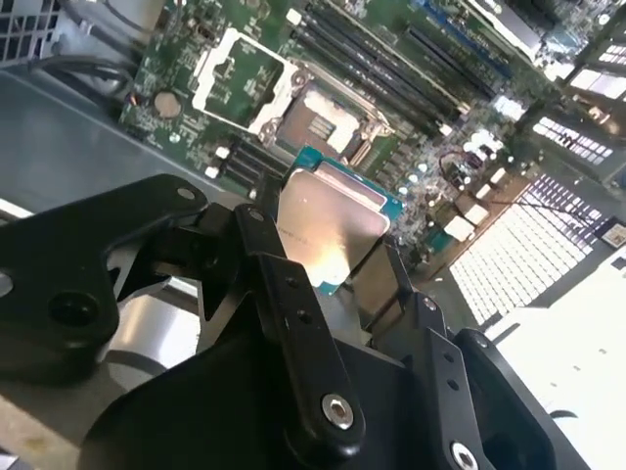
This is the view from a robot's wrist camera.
What is the distance between the point at (438, 43) and the point at (586, 108), measured point to point? Use cm.
About 11.3 centimeters.
If I'm looking through this camera, how far away is the point at (464, 423)? Use cm.
About 7.2 centimeters.
How distant is the point at (408, 167) from the point at (527, 173)? Use cm.
About 9.7 centimeters.
